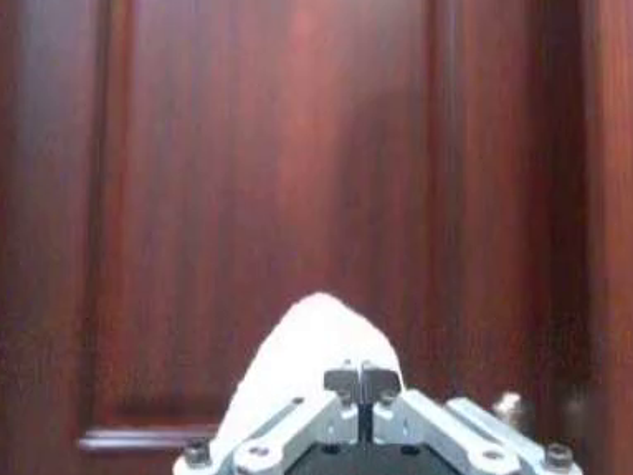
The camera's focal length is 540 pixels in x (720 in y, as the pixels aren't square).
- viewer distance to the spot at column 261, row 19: 65.3 cm
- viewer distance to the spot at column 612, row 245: 58.3 cm
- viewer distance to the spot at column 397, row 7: 66.7 cm
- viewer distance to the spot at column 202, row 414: 63.3 cm
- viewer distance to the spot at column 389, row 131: 66.2 cm
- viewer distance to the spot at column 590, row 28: 61.4 cm
